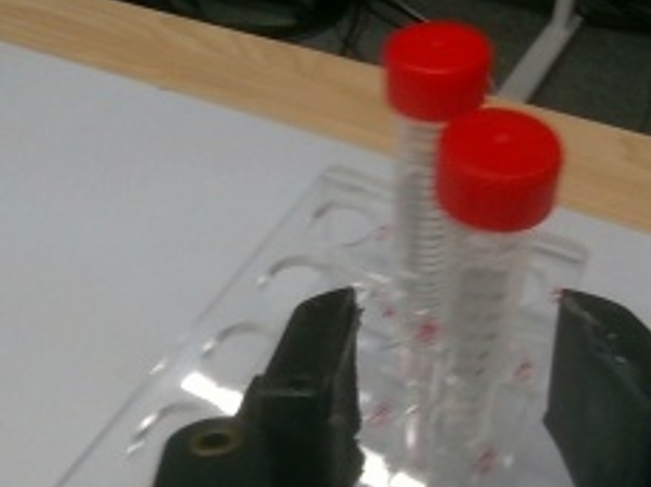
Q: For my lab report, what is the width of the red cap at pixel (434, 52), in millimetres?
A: The width across the red cap at pixel (434, 52) works out to 19 millimetres.
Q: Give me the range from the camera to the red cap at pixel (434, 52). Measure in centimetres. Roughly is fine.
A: The red cap at pixel (434, 52) lies at roughly 12 centimetres from the camera.
